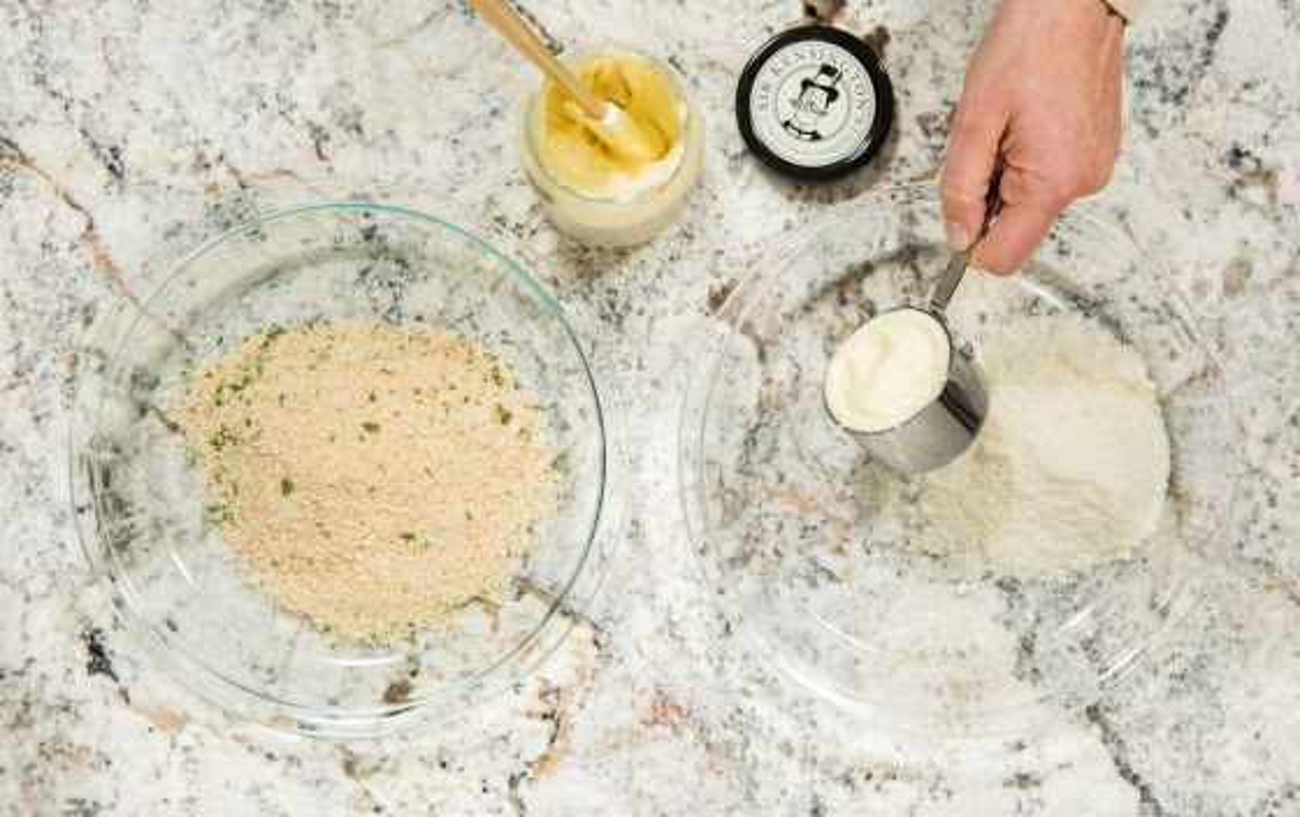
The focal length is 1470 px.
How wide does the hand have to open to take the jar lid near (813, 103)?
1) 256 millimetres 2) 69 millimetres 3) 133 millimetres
2) 69 millimetres
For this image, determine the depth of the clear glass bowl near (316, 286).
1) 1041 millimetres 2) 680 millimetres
2) 680 millimetres
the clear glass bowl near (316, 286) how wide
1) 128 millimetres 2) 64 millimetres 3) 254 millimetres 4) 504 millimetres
3) 254 millimetres
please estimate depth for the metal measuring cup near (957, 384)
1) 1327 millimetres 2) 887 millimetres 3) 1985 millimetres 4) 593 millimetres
4) 593 millimetres
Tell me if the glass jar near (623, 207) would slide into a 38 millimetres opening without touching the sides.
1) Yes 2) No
2) No
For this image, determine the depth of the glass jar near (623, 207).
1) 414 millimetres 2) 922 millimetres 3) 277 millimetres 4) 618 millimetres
4) 618 millimetres
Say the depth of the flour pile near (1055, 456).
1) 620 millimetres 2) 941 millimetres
1) 620 millimetres
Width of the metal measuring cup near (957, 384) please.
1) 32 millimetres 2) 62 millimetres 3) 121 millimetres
2) 62 millimetres
